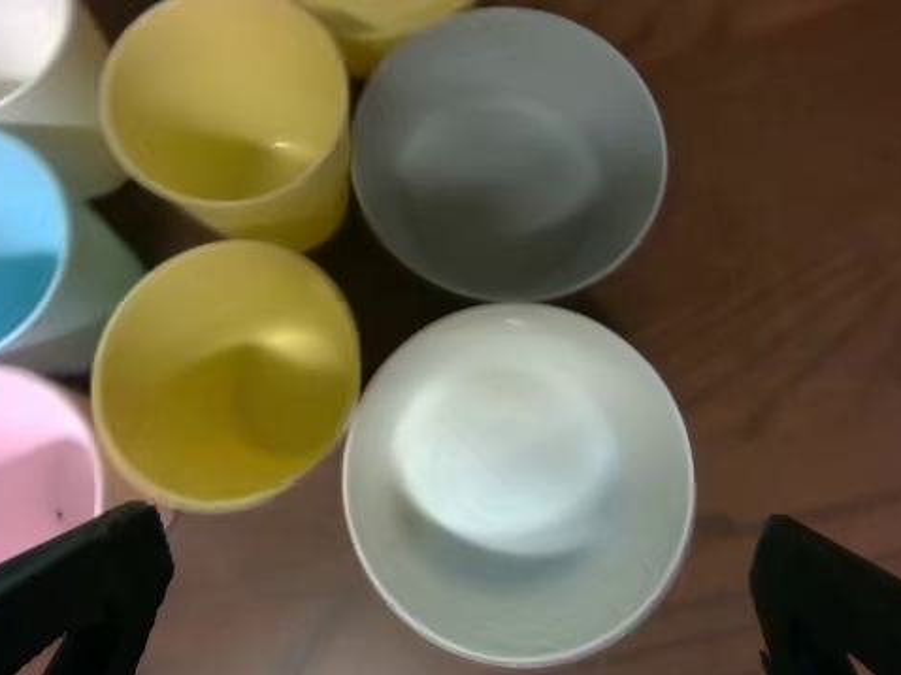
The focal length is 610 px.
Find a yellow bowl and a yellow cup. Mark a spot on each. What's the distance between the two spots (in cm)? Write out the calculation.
Yellow bowl: at (366, 40), depth ≈ 24.1 cm
Yellow cup: at (227, 355), depth ≈ 24.1 cm
Offset across the image ≈ 13.6 cm
Depth offset = 24.1 - 24.1 = 0.0 cm
Distance = √(offset across the image² + depth offset²) = √(13.6² + 0.0²) = 13.6 cm
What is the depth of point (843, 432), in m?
0.259
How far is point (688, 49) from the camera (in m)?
0.292
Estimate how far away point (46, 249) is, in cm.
24.8
